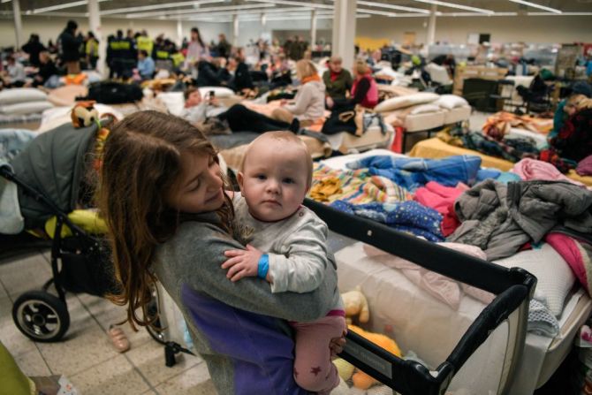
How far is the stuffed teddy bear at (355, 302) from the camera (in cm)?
189.3
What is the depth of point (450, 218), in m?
2.402
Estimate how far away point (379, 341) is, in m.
1.749
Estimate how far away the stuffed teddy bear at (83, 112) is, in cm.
253.3
